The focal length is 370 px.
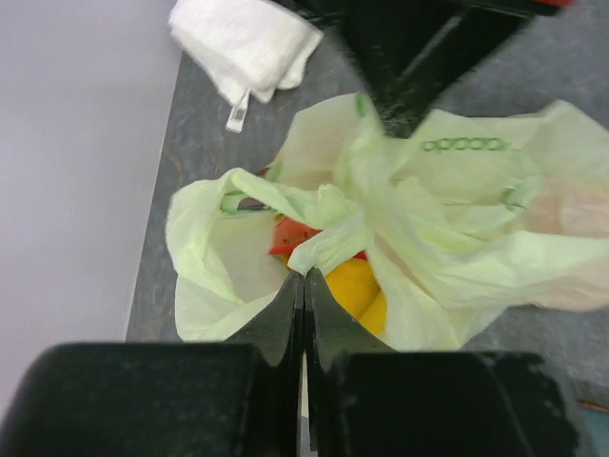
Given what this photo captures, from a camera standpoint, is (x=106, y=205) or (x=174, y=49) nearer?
(x=106, y=205)

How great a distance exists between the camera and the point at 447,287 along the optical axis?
0.660 ft

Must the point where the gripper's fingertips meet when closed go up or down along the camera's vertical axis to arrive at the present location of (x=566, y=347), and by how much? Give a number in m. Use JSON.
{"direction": "down", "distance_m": 0.071}

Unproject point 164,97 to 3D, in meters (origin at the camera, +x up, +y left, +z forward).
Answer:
(0.186, 0.205, 0.520)

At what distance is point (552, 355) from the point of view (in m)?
0.29

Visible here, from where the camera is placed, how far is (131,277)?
525 millimetres

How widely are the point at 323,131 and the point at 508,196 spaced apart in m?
0.14

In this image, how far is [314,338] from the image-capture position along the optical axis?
8.3 centimetres

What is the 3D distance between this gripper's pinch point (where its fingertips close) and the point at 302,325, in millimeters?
54

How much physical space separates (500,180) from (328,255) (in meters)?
0.15

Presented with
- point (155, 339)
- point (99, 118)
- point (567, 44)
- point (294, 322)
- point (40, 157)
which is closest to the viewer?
point (294, 322)

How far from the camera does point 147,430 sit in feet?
0.10

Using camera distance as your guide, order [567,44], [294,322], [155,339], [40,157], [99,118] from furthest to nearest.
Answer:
[155,339] > [99,118] > [40,157] > [567,44] > [294,322]

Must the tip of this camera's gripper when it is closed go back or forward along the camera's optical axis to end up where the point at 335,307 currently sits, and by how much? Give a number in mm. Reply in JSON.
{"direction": "back", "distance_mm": 45}

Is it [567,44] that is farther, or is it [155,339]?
[155,339]

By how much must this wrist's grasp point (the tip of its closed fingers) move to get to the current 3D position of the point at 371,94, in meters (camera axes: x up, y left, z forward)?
(0.074, -0.027, 0.003)

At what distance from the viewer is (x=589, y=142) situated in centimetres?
24.5

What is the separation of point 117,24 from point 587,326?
577 mm

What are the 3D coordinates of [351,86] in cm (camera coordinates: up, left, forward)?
(15.2, -4.4, 39.4)

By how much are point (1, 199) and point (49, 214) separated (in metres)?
0.05

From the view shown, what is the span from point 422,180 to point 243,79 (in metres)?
0.27

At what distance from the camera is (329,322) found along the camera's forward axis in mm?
93

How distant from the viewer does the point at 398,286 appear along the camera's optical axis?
0.21 m

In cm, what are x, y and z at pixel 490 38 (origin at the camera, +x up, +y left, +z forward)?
(6.6, -6.3, 12.8)

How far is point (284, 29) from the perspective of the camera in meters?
0.39

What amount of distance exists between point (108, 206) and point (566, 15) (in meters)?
0.53

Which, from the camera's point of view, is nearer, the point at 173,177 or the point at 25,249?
the point at 25,249
